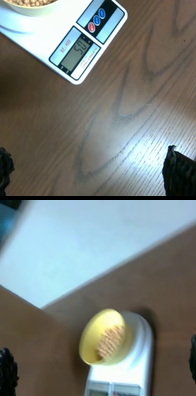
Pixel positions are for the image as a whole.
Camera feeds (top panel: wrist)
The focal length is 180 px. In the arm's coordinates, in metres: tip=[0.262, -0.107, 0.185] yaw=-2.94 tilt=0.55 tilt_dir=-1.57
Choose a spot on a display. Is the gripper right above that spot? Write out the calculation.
Display: pixel (76, 52)
Going straight down, the gripper lands at: (74, 128)
Error right in the image ≈ 0.001 m
Error up in the image ≈ 0.119 m
Image right, in the arm's axes = (cos(yaw), sin(yaw)) = (cos(-2.94), sin(-2.94)) = (-0.980, -0.200)
Image up, in the arm's axes = (-sin(yaw), cos(yaw)) = (0.200, -0.980)
Move = error right × image right + error up × image up = 0.001 × (-0.980, -0.200) + 0.119 × (0.200, -0.980) = (0.023, -0.117) m
Goal = tip + move = (0.262, -0.107) + (0.023, -0.117) = (0.285, -0.224) m
Length of the move = √(0.023² + (-0.117)²) = 0.119 m
Lined up (within 0.02 m)? 0.119 ≥ 0.02, so no
